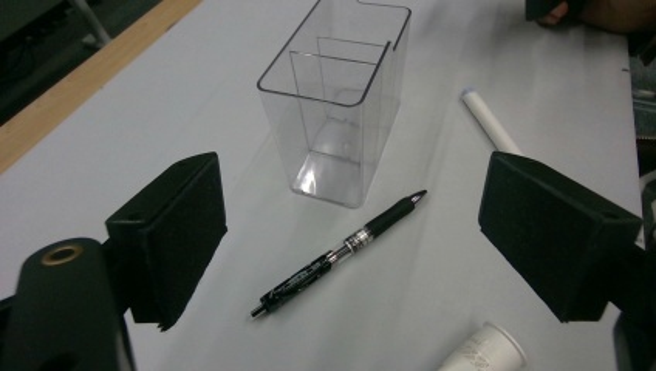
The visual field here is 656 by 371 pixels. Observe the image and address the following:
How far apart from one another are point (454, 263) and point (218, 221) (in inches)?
6.87

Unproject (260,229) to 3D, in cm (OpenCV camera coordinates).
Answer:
(-5.0, 3.3, 25.2)

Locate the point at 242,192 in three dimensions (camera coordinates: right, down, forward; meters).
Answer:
(-0.070, 0.005, 0.273)

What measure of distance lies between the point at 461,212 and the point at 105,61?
0.466 metres

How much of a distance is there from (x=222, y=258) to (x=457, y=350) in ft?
0.532

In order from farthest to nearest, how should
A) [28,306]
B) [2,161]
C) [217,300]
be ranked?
[2,161] > [217,300] > [28,306]

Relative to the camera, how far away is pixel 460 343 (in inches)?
7.70

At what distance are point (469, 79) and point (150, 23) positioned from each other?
438mm

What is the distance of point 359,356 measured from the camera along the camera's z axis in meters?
0.197

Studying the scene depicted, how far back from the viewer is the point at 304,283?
216mm

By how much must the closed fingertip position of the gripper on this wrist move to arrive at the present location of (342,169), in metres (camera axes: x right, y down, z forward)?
(0.000, -0.013, 0.108)

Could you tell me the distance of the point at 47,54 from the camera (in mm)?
1711

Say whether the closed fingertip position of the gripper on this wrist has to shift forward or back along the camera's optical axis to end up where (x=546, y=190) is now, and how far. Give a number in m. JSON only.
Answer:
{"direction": "back", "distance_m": 0.034}

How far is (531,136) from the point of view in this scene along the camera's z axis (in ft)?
0.904

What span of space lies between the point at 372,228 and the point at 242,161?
130 millimetres

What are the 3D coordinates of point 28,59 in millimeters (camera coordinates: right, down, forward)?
(-1529, -646, 1705)

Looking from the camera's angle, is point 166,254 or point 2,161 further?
point 2,161

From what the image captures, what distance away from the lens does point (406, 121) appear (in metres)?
0.299

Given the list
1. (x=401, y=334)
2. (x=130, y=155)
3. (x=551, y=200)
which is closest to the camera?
(x=551, y=200)

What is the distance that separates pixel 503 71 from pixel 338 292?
264 millimetres

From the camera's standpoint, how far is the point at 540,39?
1.128 ft

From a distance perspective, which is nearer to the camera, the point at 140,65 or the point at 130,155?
the point at 130,155

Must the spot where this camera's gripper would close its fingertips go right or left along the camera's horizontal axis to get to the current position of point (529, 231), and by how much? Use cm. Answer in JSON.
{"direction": "right", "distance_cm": 4.1}

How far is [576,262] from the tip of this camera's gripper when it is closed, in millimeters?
61

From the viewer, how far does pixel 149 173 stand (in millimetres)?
294

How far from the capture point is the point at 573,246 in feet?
0.234

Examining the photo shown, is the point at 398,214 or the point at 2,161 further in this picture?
the point at 2,161
